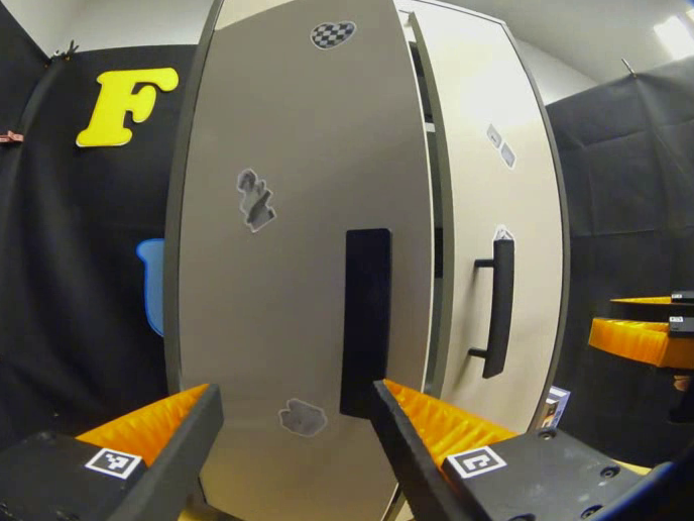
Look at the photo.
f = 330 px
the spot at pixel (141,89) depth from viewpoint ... 65.9 centimetres
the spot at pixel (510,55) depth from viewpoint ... 41.3 centimetres
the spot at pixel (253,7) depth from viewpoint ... 33.6 centimetres
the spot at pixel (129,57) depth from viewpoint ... 63.6 centimetres
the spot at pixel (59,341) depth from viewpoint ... 56.9 centimetres
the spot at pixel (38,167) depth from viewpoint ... 53.9 centimetres
